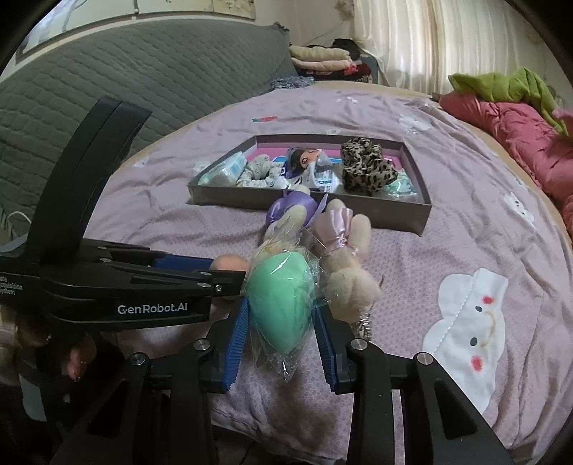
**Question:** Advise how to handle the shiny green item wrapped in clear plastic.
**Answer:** Grip it gently so the wrapping doesn't tear.

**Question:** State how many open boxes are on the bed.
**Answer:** There is one open box on the bed.

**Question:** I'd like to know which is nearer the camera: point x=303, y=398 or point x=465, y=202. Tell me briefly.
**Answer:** Point x=303, y=398 is closer to the camera.

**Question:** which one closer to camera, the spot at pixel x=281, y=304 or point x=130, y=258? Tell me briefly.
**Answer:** The spot at pixel x=281, y=304, I think.

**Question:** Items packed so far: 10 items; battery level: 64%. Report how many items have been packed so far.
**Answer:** 10 items

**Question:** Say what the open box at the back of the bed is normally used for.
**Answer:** It is normally used for holding and storing small items.

